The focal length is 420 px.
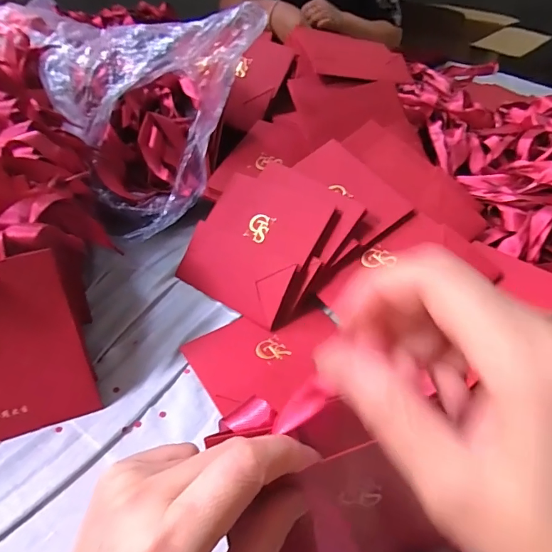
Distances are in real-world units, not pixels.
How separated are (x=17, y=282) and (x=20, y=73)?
0.349 m

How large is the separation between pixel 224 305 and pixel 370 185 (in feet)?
0.668

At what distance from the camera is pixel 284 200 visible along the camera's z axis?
45.6 centimetres

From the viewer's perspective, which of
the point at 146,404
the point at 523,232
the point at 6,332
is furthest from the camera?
the point at 523,232

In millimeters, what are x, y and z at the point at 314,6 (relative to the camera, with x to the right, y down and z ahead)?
(96, -666, 1029)

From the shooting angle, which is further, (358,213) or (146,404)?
(358,213)

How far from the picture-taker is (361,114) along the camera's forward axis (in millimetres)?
530

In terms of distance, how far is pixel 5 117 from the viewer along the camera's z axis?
16.20 inches

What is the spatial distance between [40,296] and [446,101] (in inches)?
21.68

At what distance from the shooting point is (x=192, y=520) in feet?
0.462

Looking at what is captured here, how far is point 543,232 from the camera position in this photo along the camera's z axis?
1.332ft

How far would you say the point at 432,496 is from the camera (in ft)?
0.399

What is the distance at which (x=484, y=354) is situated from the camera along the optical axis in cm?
12.0

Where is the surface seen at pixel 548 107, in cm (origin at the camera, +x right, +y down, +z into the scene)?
(35.1, -21.8, 53.9)

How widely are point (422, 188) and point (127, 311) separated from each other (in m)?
0.334

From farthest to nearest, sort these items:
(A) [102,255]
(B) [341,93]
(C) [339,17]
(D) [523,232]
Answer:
(C) [339,17] > (B) [341,93] > (A) [102,255] > (D) [523,232]

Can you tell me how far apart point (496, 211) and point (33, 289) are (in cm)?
44.5

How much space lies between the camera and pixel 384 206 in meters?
0.433

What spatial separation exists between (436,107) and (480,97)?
0.344 meters

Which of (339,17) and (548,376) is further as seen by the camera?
(339,17)

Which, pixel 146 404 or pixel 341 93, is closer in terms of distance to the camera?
pixel 146 404

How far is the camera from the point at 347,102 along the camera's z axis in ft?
1.776

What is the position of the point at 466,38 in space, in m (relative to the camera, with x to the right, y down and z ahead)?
(0.712, -0.891, 1.563)
